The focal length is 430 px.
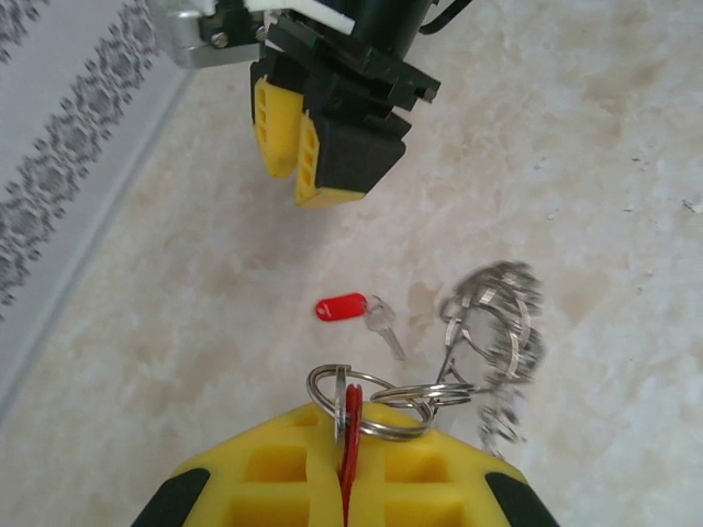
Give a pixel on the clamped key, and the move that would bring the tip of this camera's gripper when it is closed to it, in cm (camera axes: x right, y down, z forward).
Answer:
(350, 434), offset (0.0, -0.8, -2.5)

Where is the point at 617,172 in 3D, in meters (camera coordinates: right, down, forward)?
(0.222, -0.076, 0.348)

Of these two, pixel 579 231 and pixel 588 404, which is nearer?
pixel 588 404

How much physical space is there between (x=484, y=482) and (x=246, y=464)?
0.036 meters

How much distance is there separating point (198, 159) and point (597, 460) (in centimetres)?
51.2

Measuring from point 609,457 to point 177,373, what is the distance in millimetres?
374

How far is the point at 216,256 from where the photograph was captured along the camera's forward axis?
1.550ft

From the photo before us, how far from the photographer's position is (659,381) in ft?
0.936

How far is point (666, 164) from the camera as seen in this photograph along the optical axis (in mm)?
336

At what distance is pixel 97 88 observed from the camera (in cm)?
55.1

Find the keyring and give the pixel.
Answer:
[500, 329]

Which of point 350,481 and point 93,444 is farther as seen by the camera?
point 93,444

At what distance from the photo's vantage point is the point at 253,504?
59 mm

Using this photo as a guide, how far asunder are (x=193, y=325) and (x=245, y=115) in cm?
27.2

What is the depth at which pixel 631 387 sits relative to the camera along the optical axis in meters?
0.290

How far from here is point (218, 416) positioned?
39.7cm

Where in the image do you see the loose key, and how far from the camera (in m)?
(380, 316), 0.374 m

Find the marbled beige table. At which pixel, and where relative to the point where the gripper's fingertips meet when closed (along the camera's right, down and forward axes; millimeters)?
[571, 132], offset (199, -152, 282)

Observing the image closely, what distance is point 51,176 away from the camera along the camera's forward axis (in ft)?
1.727

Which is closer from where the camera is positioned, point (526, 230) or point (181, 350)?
point (526, 230)

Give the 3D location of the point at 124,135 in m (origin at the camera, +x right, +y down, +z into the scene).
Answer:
(-0.304, -0.182, 0.595)
